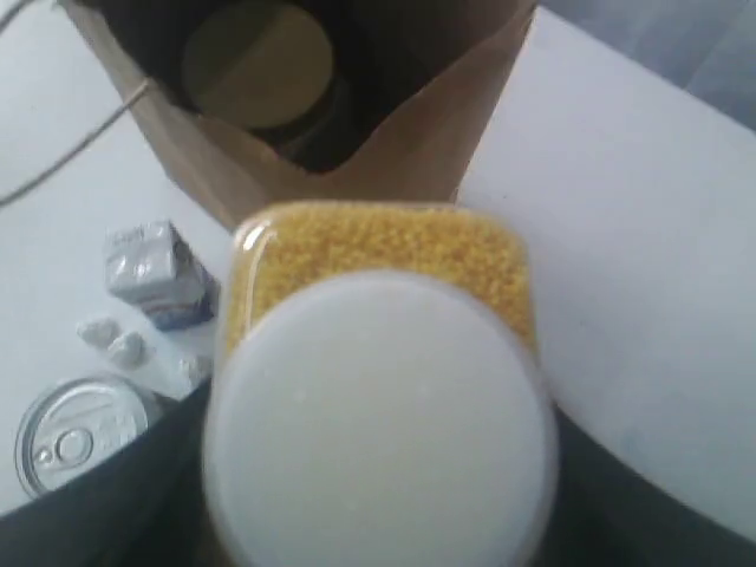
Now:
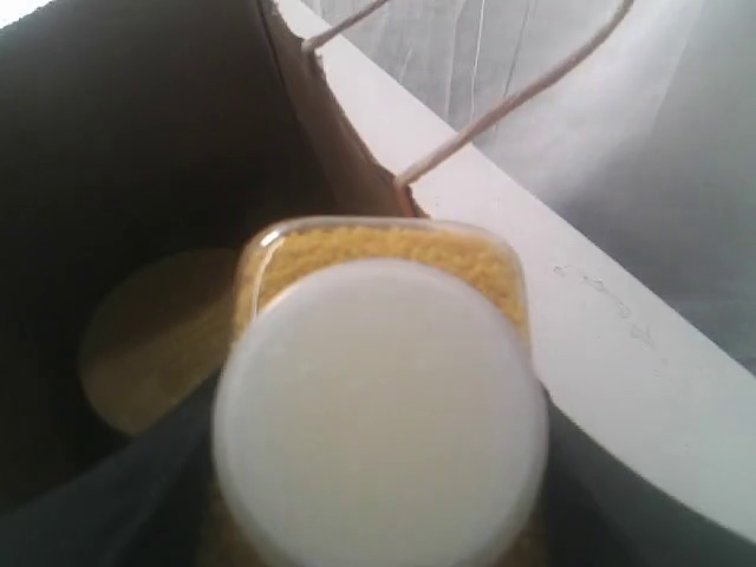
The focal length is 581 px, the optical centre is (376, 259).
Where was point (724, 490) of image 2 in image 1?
[610, 137]
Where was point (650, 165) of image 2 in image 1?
out of view
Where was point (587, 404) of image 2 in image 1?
[513, 105]
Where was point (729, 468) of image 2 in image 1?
[611, 122]
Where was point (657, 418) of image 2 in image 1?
[561, 103]
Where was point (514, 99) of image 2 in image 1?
out of view
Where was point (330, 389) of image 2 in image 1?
moved
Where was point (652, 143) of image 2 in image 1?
out of view
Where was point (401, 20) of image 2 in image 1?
out of view
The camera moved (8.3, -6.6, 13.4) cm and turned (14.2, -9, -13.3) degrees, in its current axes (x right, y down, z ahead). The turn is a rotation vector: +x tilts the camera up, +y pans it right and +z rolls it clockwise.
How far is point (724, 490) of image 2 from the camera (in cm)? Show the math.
Same point in image 1: (610, 137)
Lens distortion: small
Without the rotation = (610, 137) rotated by (-14.2, 9, 13.3) degrees = (728, 350)
Disparity in y = 350 - 490 = -140 px
Pixels from centre = 350 - 259 = 91 px
Depth = (focal length · move down - pixels from centre · move ahead) / disparity = (581 · (-6.6) - 91 · 13.4) / (-140) = (-3834.6 - 1219.4) / (-140) = -5054 / (-140) = 36.1 cm
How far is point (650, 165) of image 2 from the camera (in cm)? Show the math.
Same point in image 1: out of view, so can't triangulate
Depth by eye ≈ 48.3 cm
